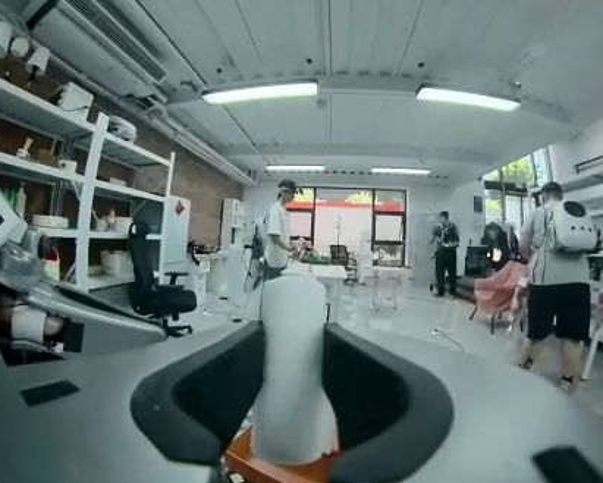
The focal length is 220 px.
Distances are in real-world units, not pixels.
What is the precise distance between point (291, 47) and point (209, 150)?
7.956 ft

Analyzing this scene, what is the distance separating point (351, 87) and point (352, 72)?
0.710ft

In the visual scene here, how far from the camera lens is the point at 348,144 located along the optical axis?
3.950 m

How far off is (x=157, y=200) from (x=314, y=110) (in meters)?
2.419

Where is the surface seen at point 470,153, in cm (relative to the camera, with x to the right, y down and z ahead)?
(337.2, -165.4, 356.5)

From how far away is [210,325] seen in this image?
2494 millimetres

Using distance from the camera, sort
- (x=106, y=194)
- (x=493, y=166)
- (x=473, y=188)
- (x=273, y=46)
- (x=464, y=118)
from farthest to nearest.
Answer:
(x=473, y=188) > (x=493, y=166) > (x=464, y=118) > (x=106, y=194) > (x=273, y=46)

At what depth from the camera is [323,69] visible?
199.2 centimetres

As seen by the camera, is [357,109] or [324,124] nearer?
[357,109]

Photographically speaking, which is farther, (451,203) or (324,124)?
(451,203)

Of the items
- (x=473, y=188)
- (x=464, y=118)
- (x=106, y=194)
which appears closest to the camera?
(x=106, y=194)

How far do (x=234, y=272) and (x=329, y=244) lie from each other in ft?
7.469

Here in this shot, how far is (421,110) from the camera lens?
2.553m

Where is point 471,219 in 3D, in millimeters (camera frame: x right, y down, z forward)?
(4192, -448, 4684)

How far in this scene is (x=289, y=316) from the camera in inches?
4.07

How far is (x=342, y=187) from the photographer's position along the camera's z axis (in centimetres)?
492.2

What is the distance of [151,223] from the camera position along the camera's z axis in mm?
2354

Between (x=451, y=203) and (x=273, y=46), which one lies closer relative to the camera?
(x=273, y=46)

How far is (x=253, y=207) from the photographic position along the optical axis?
5097 millimetres

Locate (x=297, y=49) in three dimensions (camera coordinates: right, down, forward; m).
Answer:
(-0.027, -1.891, 1.709)

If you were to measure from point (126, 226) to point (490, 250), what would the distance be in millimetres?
7259

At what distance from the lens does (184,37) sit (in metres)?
1.452

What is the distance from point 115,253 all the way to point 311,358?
2.501m
